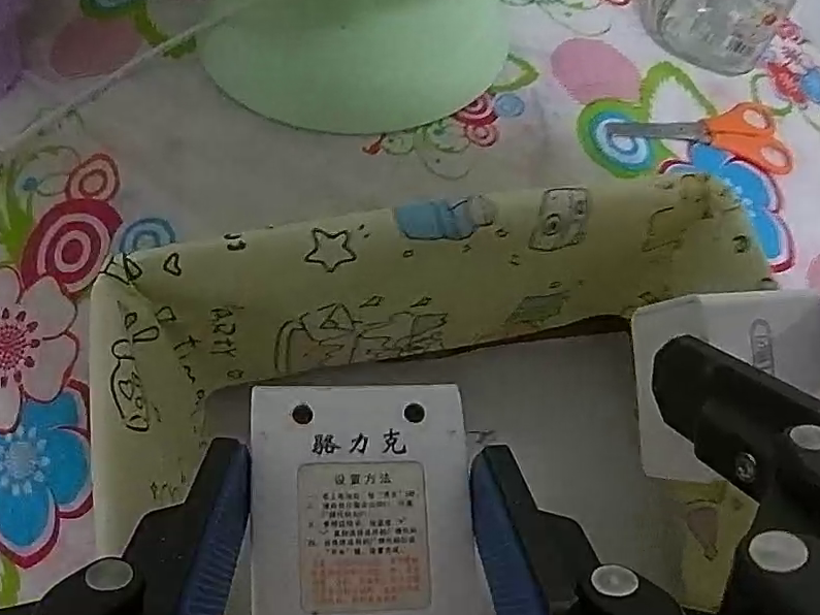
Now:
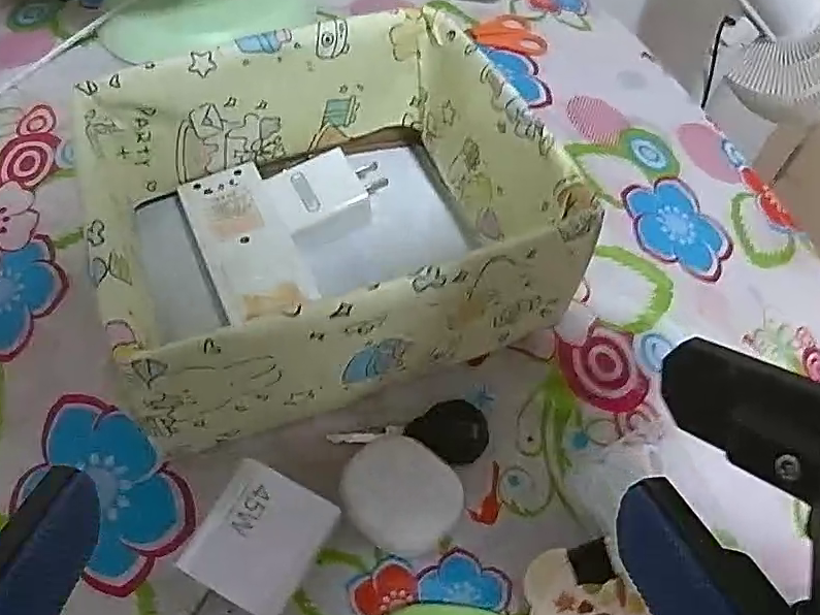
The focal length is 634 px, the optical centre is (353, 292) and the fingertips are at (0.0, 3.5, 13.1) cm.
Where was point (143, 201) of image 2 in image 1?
[221, 388]
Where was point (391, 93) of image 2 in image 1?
[619, 287]
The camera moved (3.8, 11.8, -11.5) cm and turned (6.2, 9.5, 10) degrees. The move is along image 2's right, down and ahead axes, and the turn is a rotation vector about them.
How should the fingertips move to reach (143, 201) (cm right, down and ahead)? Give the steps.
Same point in image 1: (221, 388)
Lens distortion: small
With the camera's turn undone = (221, 388) rotated by (-6.2, -9.5, -10) degrees = (129, 499)
Parallax in y = 499 - 201 = 298 px
Pixels from centre = 499 - 292 = 207 px
Depth = (focal length * move down - pixels from centre * move ahead) / parallax = (634 * 11.8 - 207 * (-11.5)) / 298 = (7481.2 - (-2380.5)) / 298 = 9861.7 / 298 = 33.1 cm
Right of the camera ≈ -11.5 cm
Down from the camera ≈ -4.9 cm
Offset = (right, down, depth) - fingertips = (-11.5, -4.9, 33.1) - (0.0, 3.5, 13.1) = (-11.5, -8.4, 20.0) cm
Is that point where the fingertips would close? no
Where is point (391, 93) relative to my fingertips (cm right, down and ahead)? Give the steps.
Same point in image 1: (619, 287)
Lens distortion: large, but it has little effect on this depth
With the camera's turn undone = (619, 287) rotated by (-6.2, -9.5, -10) degrees = (504, 319)
Parallax in y = 319 - 93 = 226 px
Pixels from centre = 319 - 292 = 27 px
Depth = (focal length * move down - pixels from centre * move ahead) / parallax = (634 * 11.8 - 27 * (-11.5)) / 226 = (7481.2 - (-310.5)) / 226 = 7791.7 / 226 = 34.5 cm
Right of the camera ≈ 2.1 cm
Down from the camera ≈ -11.2 cm
Offset = (right, down, depth) - fingertips = (2.1, -11.2, 34.5) - (0.0, 3.5, 13.1) = (2.1, -14.7, 21.4) cm
Is that point where the fingertips would close? no
